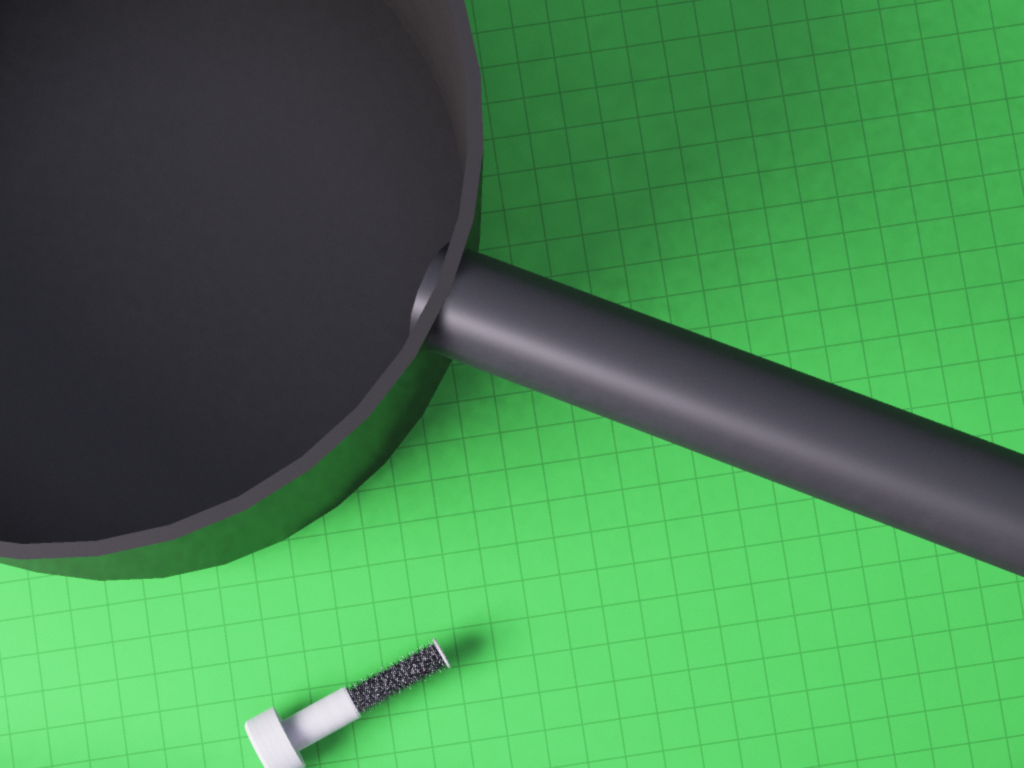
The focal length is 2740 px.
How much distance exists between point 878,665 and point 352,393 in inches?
5.26

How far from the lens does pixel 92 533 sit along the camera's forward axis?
619 millimetres

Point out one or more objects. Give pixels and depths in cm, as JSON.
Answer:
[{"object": "bolt", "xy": [335, 709], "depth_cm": 60.5}]

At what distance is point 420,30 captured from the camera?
615mm

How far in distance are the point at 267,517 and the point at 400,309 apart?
0.269ft

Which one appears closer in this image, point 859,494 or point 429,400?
point 859,494

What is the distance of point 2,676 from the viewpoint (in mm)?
618

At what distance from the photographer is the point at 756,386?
520 mm

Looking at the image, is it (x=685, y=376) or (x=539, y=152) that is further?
(x=539, y=152)

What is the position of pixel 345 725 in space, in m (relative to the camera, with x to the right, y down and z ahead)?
(-0.037, 0.076, 0.608)

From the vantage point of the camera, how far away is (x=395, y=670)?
1.993 ft

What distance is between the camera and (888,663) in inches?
24.30

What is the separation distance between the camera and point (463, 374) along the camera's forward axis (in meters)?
0.63

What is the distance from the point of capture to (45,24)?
0.64 m

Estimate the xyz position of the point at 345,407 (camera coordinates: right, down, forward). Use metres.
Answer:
(-0.038, 0.005, 0.622)

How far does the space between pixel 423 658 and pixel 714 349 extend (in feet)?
0.40

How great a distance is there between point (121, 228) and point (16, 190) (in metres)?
0.03
